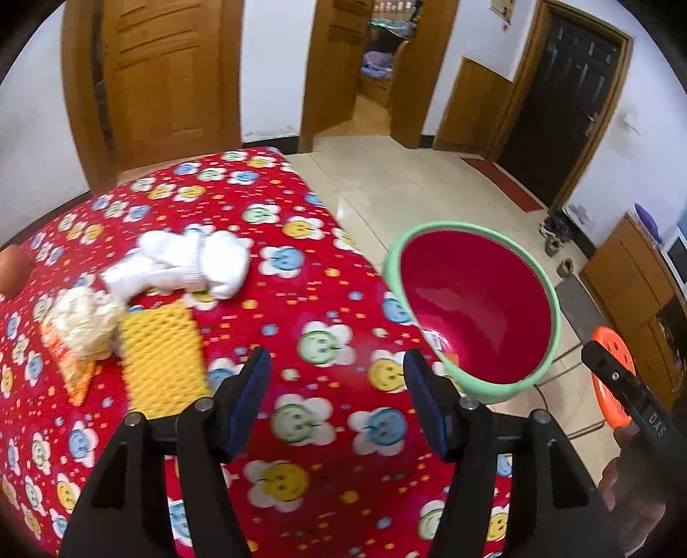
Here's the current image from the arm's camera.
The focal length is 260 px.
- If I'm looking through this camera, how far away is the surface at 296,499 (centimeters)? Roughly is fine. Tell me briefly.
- From the lens, the surface at 296,499 is about 12 centimeters away.
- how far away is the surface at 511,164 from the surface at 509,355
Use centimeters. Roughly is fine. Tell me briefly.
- Taking depth into account, the surface at 509,355 and the surface at 511,164 are 254 centimeters apart.
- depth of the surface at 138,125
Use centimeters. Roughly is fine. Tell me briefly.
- The distance between the lens and the surface at 138,125 is 105 centimeters.
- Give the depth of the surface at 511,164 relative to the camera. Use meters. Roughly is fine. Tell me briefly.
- In camera coordinates, the surface at 511,164 has a depth of 1.99 meters.
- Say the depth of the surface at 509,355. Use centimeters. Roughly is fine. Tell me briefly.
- The depth of the surface at 509,355 is 32 centimeters.
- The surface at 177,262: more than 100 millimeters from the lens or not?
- Yep
